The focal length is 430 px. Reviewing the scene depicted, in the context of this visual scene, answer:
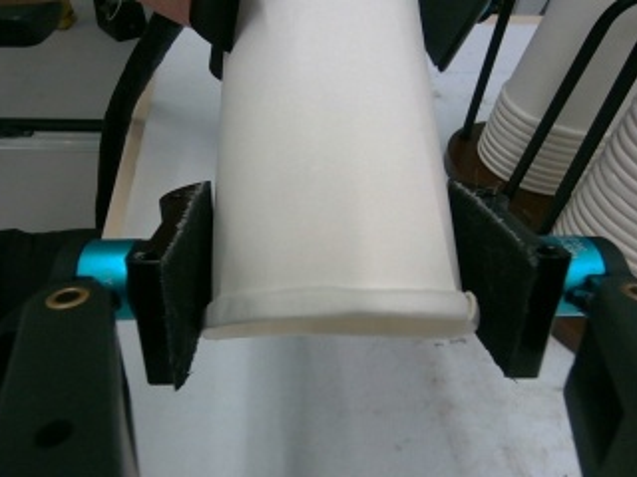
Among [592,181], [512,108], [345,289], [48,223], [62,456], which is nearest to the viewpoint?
[62,456]

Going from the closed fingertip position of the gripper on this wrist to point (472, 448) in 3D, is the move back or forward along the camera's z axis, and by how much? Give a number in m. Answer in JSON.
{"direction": "forward", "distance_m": 0.059}

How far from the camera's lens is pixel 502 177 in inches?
11.05

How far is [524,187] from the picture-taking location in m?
0.274

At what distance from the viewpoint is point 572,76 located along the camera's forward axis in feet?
0.702

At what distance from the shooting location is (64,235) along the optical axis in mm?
343

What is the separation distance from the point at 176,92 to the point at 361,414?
29.3cm

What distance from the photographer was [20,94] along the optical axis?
137.5 centimetres

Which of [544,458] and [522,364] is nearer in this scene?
[522,364]

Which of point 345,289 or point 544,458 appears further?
point 544,458

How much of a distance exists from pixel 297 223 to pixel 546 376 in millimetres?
176

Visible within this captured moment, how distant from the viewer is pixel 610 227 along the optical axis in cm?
19.3

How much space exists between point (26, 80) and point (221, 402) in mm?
1714

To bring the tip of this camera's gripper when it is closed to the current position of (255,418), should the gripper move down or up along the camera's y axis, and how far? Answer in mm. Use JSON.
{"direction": "down", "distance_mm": 66}

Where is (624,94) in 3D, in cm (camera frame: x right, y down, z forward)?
(12.5, -5.9, 18.4)

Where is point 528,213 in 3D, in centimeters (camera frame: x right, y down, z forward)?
(12.3, -1.5, 26.2)

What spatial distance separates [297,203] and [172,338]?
0.033 metres

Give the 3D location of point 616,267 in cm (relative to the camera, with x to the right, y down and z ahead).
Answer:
(5.0, 0.5, 7.6)

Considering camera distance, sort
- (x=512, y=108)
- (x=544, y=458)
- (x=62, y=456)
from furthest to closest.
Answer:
(x=512, y=108), (x=544, y=458), (x=62, y=456)

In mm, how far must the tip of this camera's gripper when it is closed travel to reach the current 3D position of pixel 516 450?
123

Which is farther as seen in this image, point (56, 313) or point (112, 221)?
point (112, 221)

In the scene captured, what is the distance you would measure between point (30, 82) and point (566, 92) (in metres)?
1.718

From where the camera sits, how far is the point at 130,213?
248 millimetres

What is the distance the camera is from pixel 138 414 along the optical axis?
167 millimetres

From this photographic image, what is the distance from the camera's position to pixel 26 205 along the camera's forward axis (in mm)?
1058

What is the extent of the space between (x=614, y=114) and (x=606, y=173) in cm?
2.5

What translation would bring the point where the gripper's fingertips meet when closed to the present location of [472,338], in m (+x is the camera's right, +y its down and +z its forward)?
(0.070, 0.041, 0.095)
